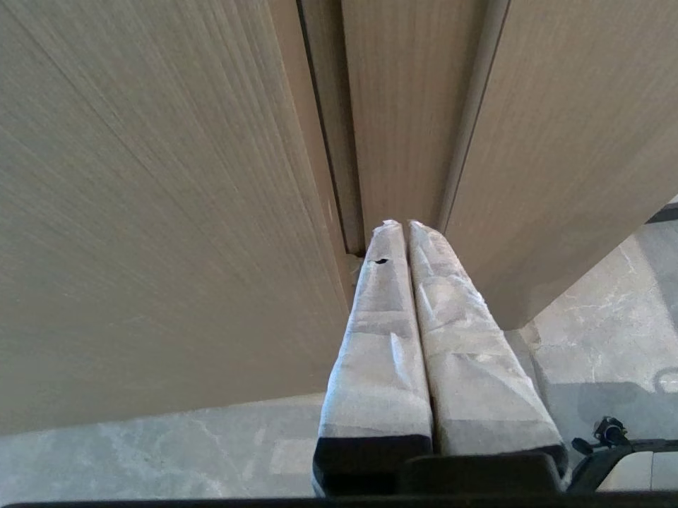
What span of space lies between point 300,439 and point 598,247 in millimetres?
483

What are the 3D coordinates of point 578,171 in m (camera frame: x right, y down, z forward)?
(0.151, -0.052, 0.284)

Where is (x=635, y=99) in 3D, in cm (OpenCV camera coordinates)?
(14.9, -7.8, 22.5)

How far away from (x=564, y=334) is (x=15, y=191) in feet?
2.36

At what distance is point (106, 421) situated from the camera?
2.319 ft

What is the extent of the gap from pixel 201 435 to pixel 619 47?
2.282 ft

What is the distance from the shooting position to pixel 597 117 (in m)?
0.24

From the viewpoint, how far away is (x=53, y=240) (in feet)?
0.65

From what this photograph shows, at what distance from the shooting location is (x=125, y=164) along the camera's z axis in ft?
0.52

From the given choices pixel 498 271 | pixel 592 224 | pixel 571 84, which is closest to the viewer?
pixel 571 84

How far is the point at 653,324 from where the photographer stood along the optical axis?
69.2 centimetres

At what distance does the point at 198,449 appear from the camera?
0.68 meters

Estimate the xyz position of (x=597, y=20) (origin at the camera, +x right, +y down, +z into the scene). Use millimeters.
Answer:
(103, -93, 179)

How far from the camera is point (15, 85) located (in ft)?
0.41

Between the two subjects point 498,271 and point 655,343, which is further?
point 655,343

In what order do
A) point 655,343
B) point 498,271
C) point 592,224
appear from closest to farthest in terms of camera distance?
point 592,224
point 498,271
point 655,343

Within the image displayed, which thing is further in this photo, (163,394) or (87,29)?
(163,394)

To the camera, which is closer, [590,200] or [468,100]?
[468,100]

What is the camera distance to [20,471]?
0.70 m

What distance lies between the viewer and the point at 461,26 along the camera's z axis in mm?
181

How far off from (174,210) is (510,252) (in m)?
0.30

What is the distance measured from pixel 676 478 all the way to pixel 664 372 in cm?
32.4

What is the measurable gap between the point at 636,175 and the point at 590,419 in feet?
1.59
